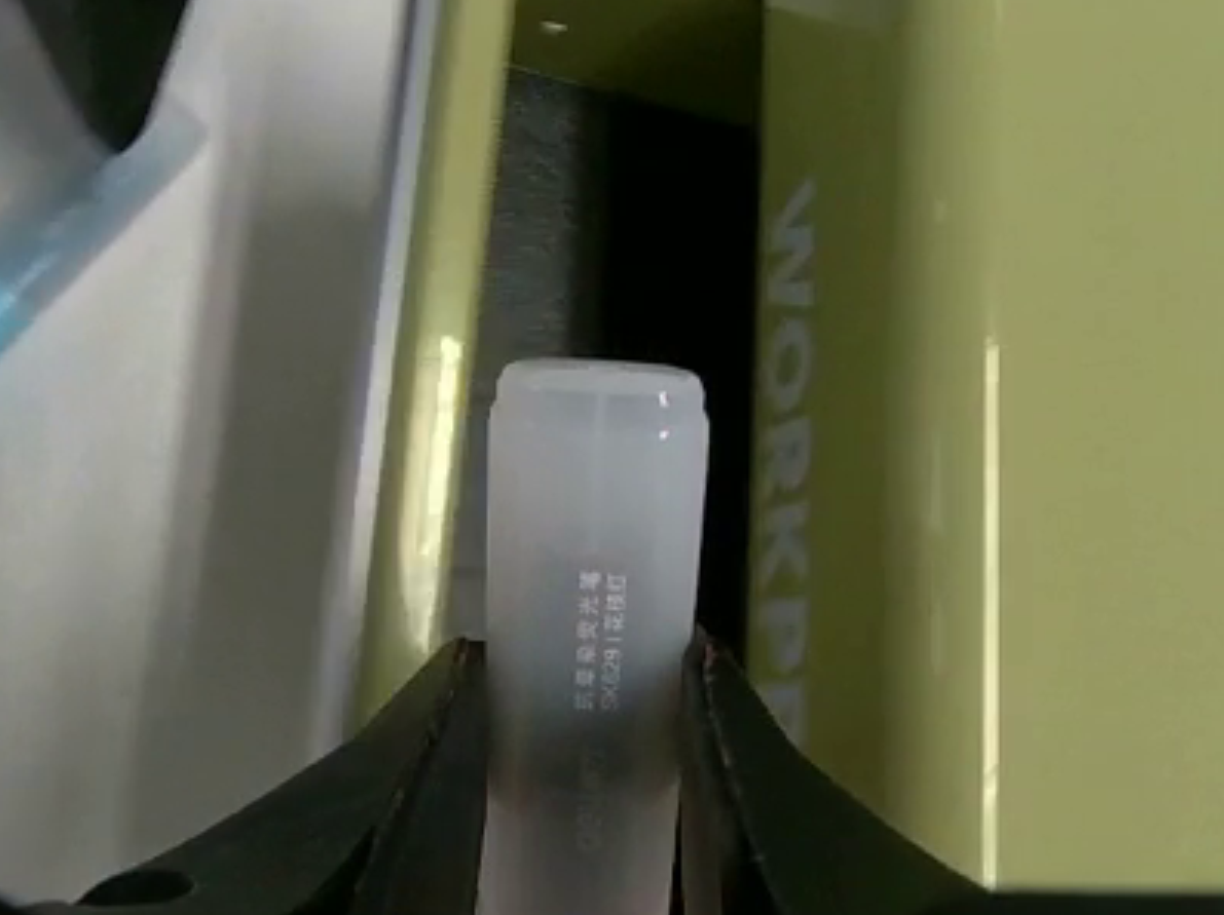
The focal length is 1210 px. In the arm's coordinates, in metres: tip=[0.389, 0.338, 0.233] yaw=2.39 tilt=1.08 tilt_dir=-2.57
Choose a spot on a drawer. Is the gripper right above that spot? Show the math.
Drawer: pixel (1046, 186)
Spot straight below the gripper: (588, 670)
Offset right in the image ≈ 0.084 m
Offset up in the image ≈ 0.081 m
Image right, in the arm's axes = (cos(yaw), sin(yaw)) = (cos(2.39), sin(2.39)) = (-0.731, 0.683)
Image up, in the arm's axes = (-sin(yaw), cos(yaw)) = (-0.683, -0.731)
Move = offset right * image right + offset up * image up = 0.084 * (-0.731, 0.683) + 0.081 * (-0.683, -0.731) = (-0.117, -0.002) m
Target = tip + move = (0.389, 0.338) + (-0.117, -0.002) = (0.272, 0.336) m
Length of the move = sqrt((-0.117)^2 + (-0.002)^2) = 0.117 m
Lined up (within 0.02 m)? 0.117 >= 0.02, so no
